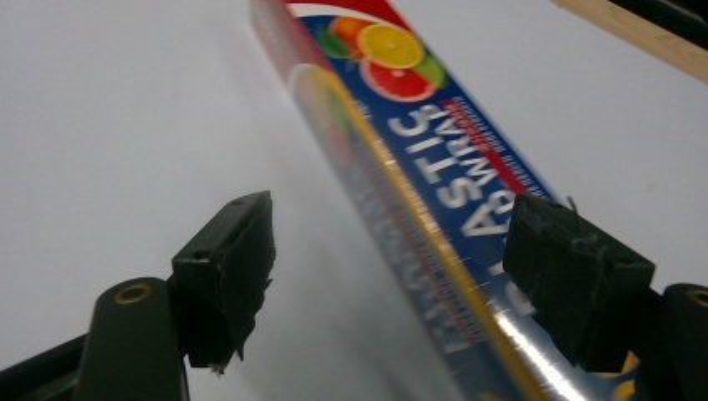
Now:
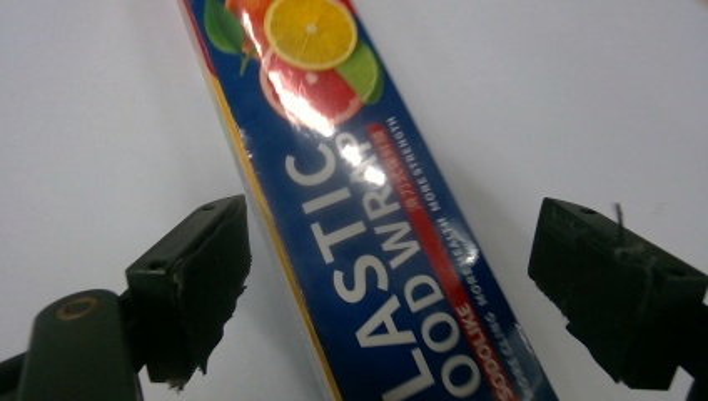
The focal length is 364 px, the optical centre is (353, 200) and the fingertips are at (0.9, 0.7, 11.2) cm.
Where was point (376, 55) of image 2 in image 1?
[437, 61]
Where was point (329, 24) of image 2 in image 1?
[402, 43]
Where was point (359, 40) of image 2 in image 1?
[424, 52]
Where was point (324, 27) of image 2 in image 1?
[399, 44]
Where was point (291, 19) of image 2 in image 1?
[377, 39]
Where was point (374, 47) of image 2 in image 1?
[435, 56]
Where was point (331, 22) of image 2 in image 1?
[403, 42]
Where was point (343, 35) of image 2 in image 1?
[412, 49]
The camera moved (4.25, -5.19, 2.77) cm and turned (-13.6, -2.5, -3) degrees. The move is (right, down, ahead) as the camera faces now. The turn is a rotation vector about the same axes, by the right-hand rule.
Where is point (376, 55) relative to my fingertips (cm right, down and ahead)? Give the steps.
Same point in image 1: (437, 61)
Lens distortion: small
Corrected for the turn = (437, 61) rotated by (13.6, 2.5, 3) degrees = (477, -47)
Disparity in y = -47 - 55 = -102 px
Pixels from centre = -47 - 200 = -247 px
Depth = (focal length × move down - pixels from centre × move ahead) / disparity = (364 × (-5.19) - (-247) × 2.77) / (-102) = (-1889.16 - (-684.19)) / (-102) = -1204.97 / (-102) = 11.8 cm
Right of the camera = (x - centre x) × depth / focal length = (376 - 353) × 11.8 / 364 = 0.7 cm
Down from the camera = (y - centre y) × depth / focal length = (55 - 200) × 11.8 / 364 = -4.7 cm
From the fingertips = (right, down, depth) - fingertips = (0.7, -4.7, 11.8) - (0.9, 0.7, 11.2) = (-0.2, -5.4, 0.6) cm
Between the fingers? no
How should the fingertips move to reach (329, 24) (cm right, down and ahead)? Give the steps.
Same point in image 1: (402, 43)
Lens distortion: small
Corrected for the turn = (402, 43) rotated by (13.6, 2.5, 3) degrees = (439, -72)
Disparity in x = 439 - 329 = 110 px
Pixels from centre = 439 - 353 = 86 px
Depth = (focal length × move right - pixels from centre × move ahead) / disparity = (364 × 4.25 - 86 × 2.77) / 110 = (1547 - 238.22) / 110 = 1308.78 / 110 = 11.9 cm
Right of the camera = (x - centre x) × depth / focal length = (329 - 353) × 11.9 / 364 = -0.8 cm
Down from the camera = (y - centre y) × depth / focal length = (24 - 200) × 11.9 / 364 = -5.8 cm
From the fingertips = (right, down, depth) - fingertips = (-0.8, -5.8, 11.9) - (0.9, 0.7, 11.2) = (-1.7, -6.5, 0.7) cm
Between the fingers? no
